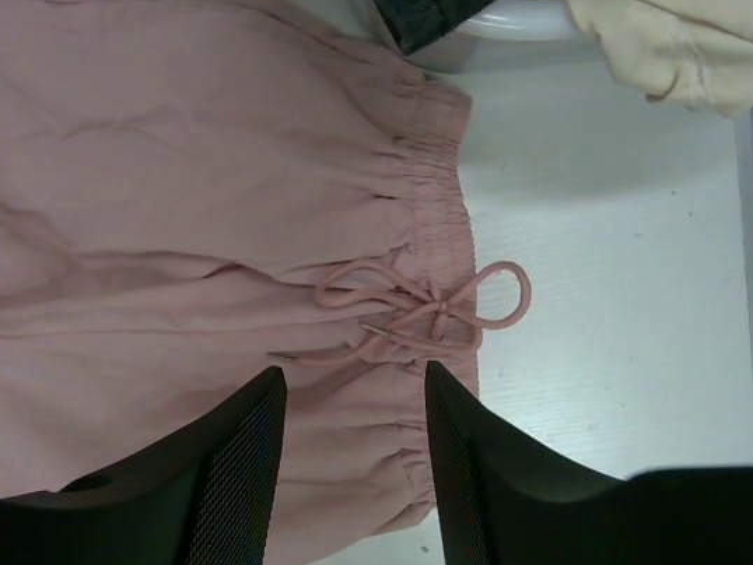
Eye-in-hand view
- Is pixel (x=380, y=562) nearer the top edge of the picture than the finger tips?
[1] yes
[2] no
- 2
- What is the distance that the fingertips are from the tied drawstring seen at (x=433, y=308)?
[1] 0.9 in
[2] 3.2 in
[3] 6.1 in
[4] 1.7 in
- 3
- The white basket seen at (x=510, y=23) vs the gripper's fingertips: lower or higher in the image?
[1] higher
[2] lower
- 1
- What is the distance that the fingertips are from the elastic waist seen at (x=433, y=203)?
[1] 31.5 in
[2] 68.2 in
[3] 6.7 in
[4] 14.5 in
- 3
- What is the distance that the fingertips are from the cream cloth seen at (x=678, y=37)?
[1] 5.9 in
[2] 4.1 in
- 1
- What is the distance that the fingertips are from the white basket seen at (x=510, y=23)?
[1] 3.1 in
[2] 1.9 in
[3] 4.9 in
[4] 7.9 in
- 3
